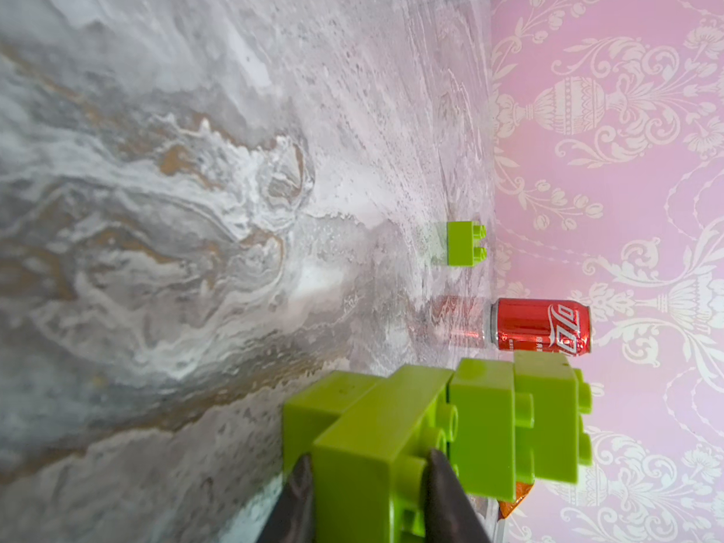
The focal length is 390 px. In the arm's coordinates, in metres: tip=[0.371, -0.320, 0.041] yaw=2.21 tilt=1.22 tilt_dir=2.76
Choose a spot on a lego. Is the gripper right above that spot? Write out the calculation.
Lego: pixel (464, 233)
Going straight down, the gripper lands at: (273, 448)
Gap right in the picture ≈ 0.207 m
Gap up in the picture ≈ 0.069 m
Picture right, in the arm's axes = (cos(yaw), sin(yaw)) = (cos(2.21), sin(2.21)) = (-0.597, 0.803)
Picture up, in the arm's axes = (-sin(yaw), cos(yaw)) = (-0.803, -0.597)
Move = gap right × picture right + gap up × picture up = 0.207 × (-0.597, 0.803) + 0.069 × (-0.803, -0.597) = (-0.179, 0.125) m
New position = tip + move = (0.371, -0.320) + (-0.179, 0.125) = (0.192, -0.195) m
Length of the move = √((-0.179)² + 0.125²) = 0.218 m
Lined up (within 0.02 m)? 0.218 ≥ 0.02, so no
